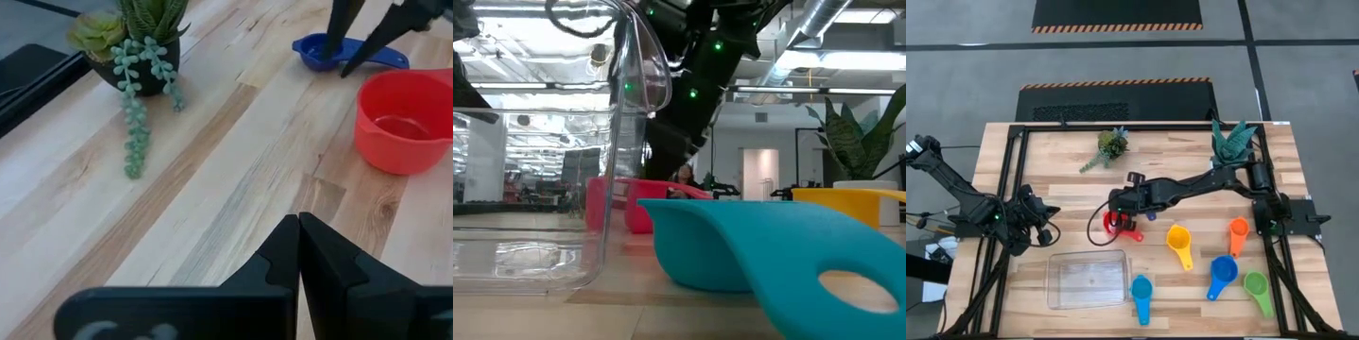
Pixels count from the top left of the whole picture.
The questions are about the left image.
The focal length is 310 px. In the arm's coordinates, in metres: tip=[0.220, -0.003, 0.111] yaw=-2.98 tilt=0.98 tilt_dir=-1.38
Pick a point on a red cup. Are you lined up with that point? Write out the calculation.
Red cup: at (407, 124)
Going straight down, the gripper lands at: (290, 310)
Offset right in the picture ~ 0.120 m
Offset up in the picture ~ 0.166 m
Picture right, in the arm's axes = (cos(yaw), sin(yaw)) = (cos(-2.98), sin(-2.98)) = (-0.987, -0.161)
Picture up, in the arm's axes = (-sin(yaw), cos(yaw)) = (0.161, -0.987)
Move = offset right * picture right + offset up * picture up = 0.120 * (-0.987, -0.161) + 0.166 * (0.161, -0.987) = (-0.092, -0.183) m
Target = tip + move = (0.220, -0.003) + (-0.092, -0.183) = (0.128, -0.186) m
Length of the move = sqrt((-0.092)**2 + (-0.183)**2) = 0.205 m
Lined up (within 0.02 m)? 0.205 >= 0.02, so no
